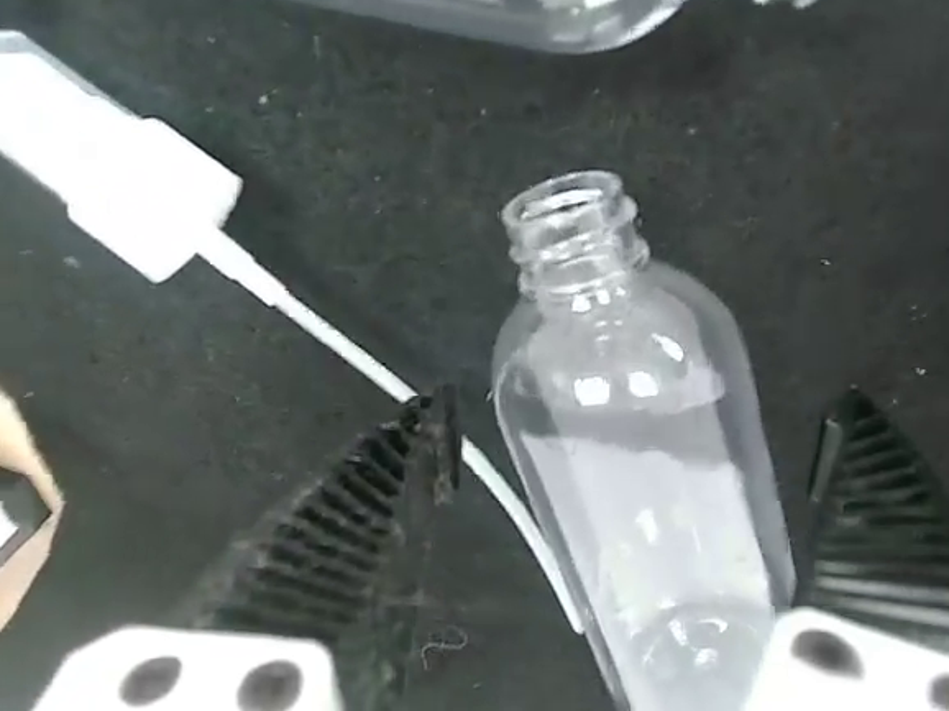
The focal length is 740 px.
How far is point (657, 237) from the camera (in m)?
0.14
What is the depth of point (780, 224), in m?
0.14
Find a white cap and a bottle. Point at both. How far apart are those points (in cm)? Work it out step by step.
White cap: pixel (137, 184), depth: about 12.4 cm
Bottle: pixel (626, 398), depth: about 12.3 cm
Gap in the image plane: about 8.8 cm
Depth gap = 12.4 - 12.3 = 0.1 cm
Straight-line distance = sqrt(gap in the image plane^2 + depth gap^2) = sqrt(8.8^2 + 0.1^2) = 8.8 cm
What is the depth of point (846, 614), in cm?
8.1
